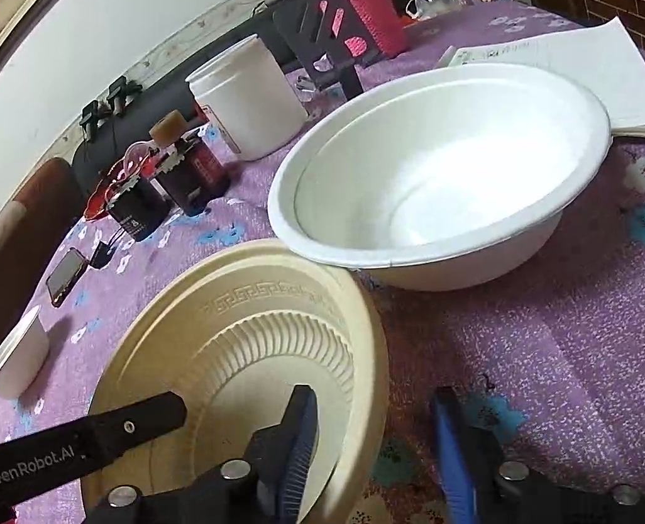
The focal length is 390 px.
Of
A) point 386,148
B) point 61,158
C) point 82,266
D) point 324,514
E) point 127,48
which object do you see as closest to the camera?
point 324,514

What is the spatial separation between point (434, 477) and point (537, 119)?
0.166 meters

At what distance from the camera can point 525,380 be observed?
0.386 ft

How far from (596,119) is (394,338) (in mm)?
122

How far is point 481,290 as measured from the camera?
0.498 feet

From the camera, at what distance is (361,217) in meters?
0.201

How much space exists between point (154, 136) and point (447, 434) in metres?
0.334

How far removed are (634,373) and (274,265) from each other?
5.78 inches

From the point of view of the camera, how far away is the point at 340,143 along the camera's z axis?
20.6 centimetres

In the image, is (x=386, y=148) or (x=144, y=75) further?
(x=144, y=75)

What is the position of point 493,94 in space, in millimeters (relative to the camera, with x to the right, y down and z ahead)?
(89, -93, 180)

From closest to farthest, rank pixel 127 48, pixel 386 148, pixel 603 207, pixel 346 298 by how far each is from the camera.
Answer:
pixel 346 298 < pixel 603 207 < pixel 386 148 < pixel 127 48

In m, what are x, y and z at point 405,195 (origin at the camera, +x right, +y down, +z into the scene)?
(0.045, -0.037, 0.208)

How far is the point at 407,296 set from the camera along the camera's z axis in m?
0.169

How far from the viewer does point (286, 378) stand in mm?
169

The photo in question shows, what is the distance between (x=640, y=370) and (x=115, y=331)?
34.5cm

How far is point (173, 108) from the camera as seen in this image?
1323mm

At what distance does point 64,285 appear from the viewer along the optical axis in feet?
1.495

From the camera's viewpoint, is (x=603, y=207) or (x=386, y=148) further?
(x=386, y=148)

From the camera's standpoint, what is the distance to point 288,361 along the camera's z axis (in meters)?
0.174

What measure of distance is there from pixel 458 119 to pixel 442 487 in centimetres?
18.4

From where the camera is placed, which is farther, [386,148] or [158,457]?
[386,148]

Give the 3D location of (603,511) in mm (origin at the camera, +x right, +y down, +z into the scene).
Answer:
(57, 51, 51)
